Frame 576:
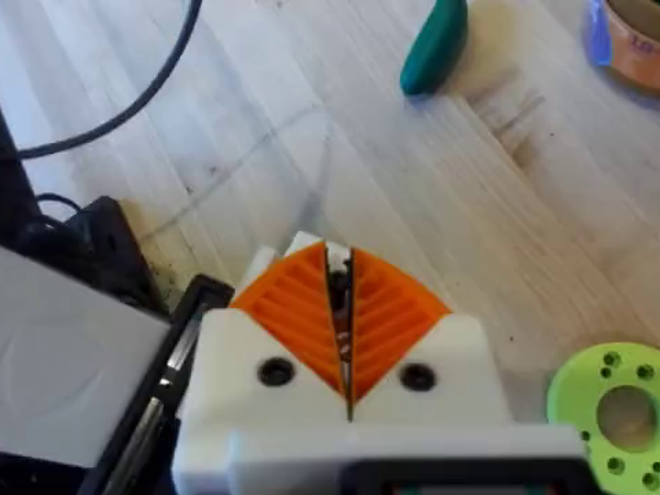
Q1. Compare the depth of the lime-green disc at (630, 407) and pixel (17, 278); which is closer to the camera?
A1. It's pixel (17, 278).

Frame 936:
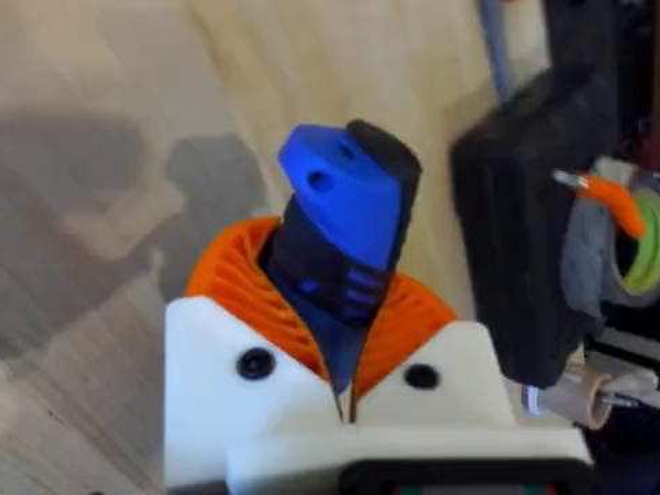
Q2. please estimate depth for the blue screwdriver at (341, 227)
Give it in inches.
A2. Roughly 6 inches.

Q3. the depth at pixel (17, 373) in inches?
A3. Depth: 7 inches.

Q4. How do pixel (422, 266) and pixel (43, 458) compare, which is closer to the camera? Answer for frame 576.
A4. Pixel (43, 458) is nearer the lens.

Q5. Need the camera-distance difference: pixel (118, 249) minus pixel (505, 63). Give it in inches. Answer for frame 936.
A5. Estimated -7 inches.

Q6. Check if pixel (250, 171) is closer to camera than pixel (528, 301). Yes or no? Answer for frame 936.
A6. Yes

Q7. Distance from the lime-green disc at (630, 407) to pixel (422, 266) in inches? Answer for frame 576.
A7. approx 6 inches

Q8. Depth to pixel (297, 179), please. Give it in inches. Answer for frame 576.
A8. 16 inches from the camera.

